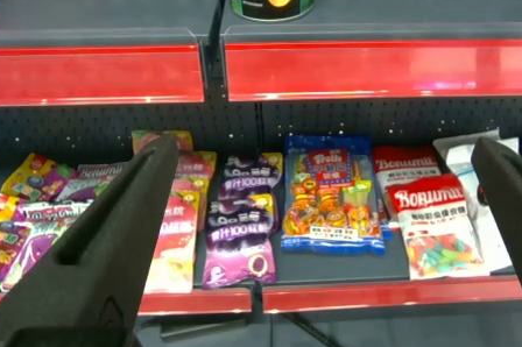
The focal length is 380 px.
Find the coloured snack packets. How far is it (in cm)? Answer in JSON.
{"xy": [329, 193], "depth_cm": 62.4}
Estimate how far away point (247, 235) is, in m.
0.588
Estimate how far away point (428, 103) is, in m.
0.700
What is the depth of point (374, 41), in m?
0.255
